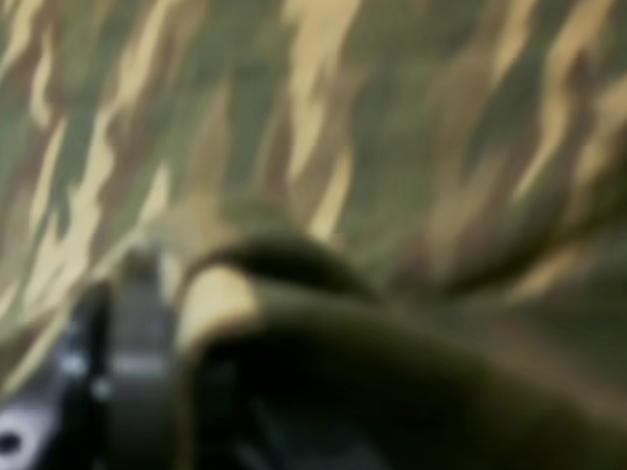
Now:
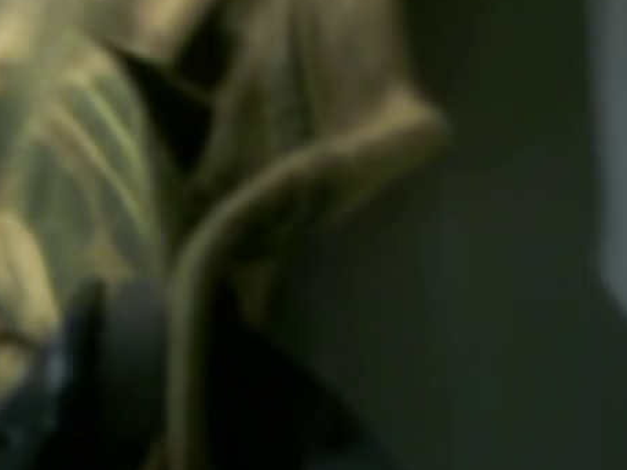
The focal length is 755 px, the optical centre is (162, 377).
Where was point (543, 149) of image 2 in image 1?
out of view
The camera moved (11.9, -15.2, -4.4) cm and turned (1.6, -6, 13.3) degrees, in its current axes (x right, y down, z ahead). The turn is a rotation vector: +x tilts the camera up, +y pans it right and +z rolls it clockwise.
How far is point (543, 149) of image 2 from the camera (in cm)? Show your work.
In image 1: out of view, so can't triangulate
Estimated depth: about 13.9 cm
